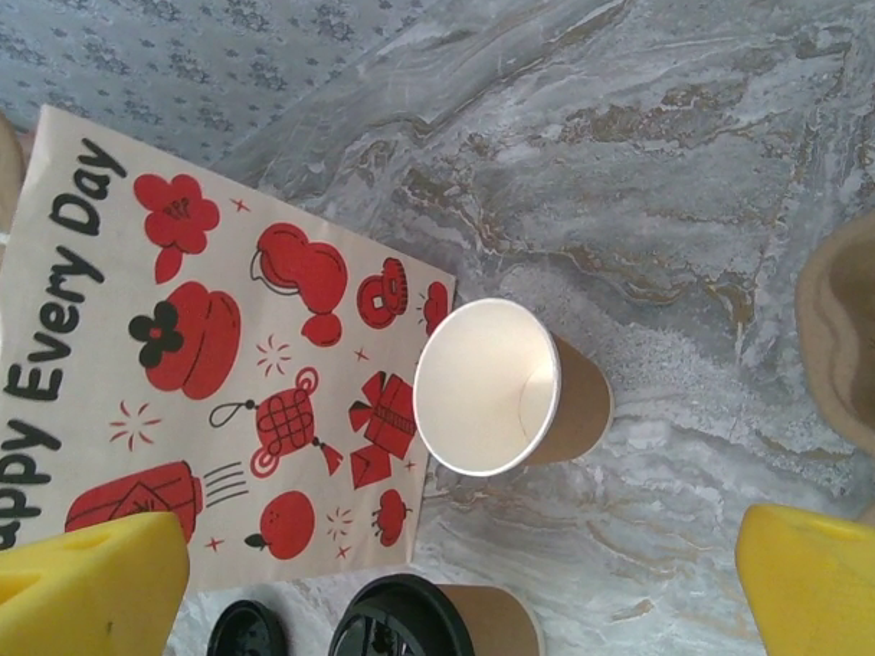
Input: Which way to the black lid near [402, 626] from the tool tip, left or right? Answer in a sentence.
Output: The answer is left.
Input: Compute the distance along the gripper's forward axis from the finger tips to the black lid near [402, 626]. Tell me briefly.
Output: 9.9 cm or so.
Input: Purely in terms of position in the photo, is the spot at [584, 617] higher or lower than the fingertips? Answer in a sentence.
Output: The spot at [584, 617] is lower in the photo.
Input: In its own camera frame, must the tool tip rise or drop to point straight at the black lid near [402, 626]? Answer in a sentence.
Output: That's a move down.
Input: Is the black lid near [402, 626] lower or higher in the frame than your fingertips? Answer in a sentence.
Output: The black lid near [402, 626] is lower in the frame.
